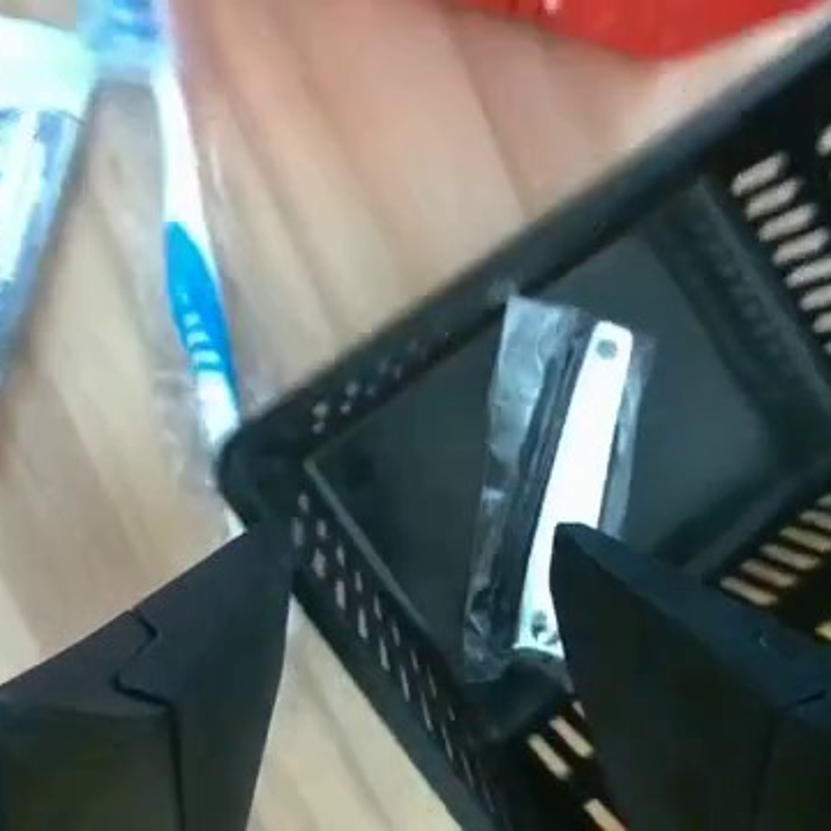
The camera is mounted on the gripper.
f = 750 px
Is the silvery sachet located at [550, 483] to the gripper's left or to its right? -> right
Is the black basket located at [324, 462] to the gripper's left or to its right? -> left
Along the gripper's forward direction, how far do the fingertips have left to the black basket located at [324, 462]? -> approx. 6.2 cm
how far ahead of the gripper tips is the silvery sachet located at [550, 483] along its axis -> approx. 6.1 cm
